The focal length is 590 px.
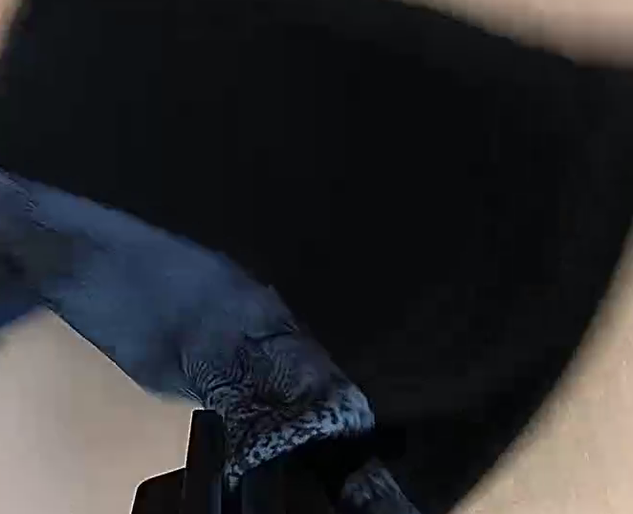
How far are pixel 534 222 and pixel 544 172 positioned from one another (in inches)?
0.57

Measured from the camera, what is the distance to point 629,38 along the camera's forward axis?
0.479 ft

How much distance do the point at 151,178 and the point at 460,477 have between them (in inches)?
6.80

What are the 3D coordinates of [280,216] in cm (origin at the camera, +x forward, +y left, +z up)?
(20.9, 1.3, 1.4)

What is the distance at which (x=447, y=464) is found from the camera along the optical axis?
0.179 metres

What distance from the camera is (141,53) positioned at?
0.822ft

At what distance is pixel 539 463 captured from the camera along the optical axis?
0.168 meters

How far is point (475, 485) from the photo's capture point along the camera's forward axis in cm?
17.8

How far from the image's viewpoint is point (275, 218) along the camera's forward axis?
21.1cm

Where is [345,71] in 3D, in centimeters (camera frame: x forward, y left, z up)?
(19.3, -1.1, 6.2)

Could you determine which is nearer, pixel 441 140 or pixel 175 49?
pixel 441 140

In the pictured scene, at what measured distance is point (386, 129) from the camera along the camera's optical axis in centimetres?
18.6

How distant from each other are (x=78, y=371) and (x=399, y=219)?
0.658 feet

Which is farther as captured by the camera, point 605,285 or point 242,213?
point 242,213

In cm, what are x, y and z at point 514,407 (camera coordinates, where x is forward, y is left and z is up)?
(16.9, -6.2, -4.5)

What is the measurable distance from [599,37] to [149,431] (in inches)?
9.59

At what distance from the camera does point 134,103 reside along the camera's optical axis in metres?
0.253

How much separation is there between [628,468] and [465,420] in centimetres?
5.5

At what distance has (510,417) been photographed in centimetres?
17.0

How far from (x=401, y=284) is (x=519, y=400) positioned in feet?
0.171

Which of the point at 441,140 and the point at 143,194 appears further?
the point at 143,194
